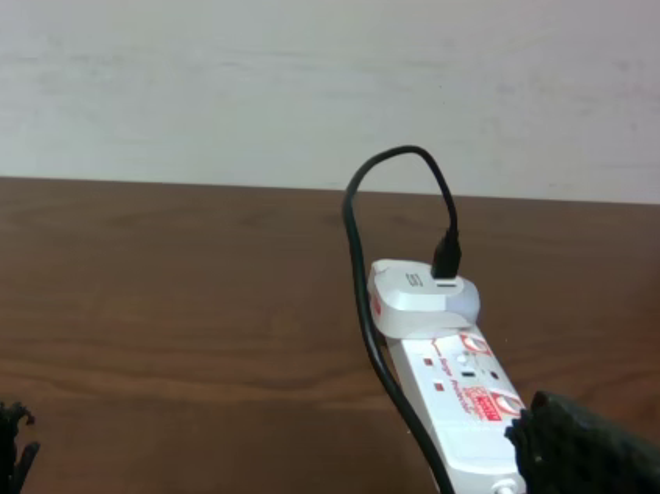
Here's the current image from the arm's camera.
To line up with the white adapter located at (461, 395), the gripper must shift right.
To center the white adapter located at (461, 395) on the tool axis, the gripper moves 11.9 centimeters right and 12.5 centimeters down.
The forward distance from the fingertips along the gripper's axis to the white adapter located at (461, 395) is 16.8 centimeters.
